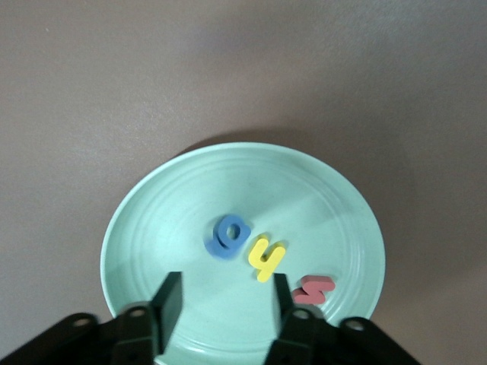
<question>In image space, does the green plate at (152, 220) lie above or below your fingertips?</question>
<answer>Above.</answer>
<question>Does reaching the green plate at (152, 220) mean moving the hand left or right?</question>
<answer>Left.</answer>
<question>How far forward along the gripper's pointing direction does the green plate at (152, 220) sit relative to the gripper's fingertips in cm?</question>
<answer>4.6 centimeters.</answer>
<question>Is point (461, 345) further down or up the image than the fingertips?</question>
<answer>Down.</answer>
